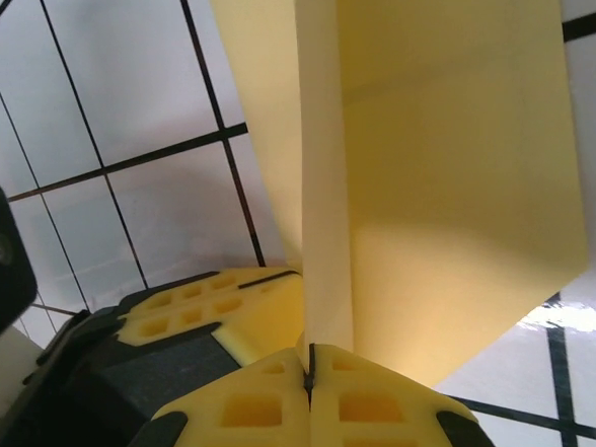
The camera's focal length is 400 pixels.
Is it the case that pixel x=550, y=379 is closer to the camera than pixel x=130, y=261? -> yes
Give me the range from the camera to the paper plane at x=453, y=176. -> about 10.4 centimetres
How far does the paper plane at x=453, y=176 sit from pixel x=28, y=353? -> about 15.4 centimetres
Give the depth of pixel x=452, y=28 relative to the camera. -> about 9.3 centimetres
